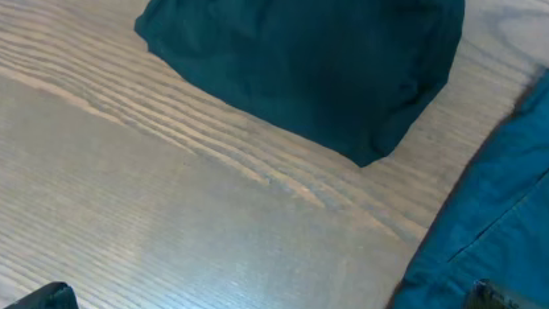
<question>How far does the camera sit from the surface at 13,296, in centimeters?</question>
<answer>40.1</answer>
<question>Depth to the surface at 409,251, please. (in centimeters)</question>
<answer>40.1</answer>
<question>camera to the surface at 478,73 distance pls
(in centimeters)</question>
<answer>43.9</answer>
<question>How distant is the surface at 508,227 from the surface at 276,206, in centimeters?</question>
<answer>21.9</answer>
